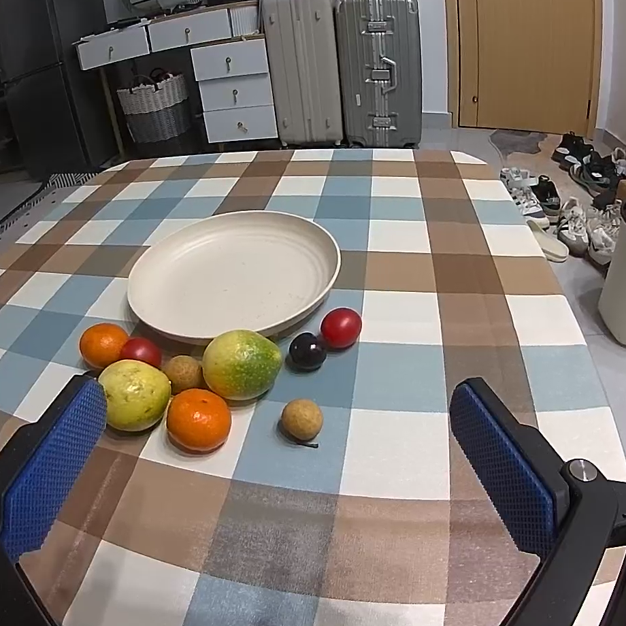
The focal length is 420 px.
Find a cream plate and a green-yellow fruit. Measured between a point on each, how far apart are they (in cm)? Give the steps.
Cream plate: at (233, 275), depth ≈ 40.6 cm
Green-yellow fruit: at (241, 365), depth ≈ 25.9 cm
Offset across the image ≈ 5.8 cm
Depth offset = 40.6 − 25.9 = 14.7 cm
Total distance = √(offset across the image² + depth offset²) = √(5.8² + 14.7²) = 15.8 cm
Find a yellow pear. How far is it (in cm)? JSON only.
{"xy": [135, 394], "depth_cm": 24.4}
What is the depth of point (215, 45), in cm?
167.1
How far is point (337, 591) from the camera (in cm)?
16.7
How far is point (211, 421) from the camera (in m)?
0.239
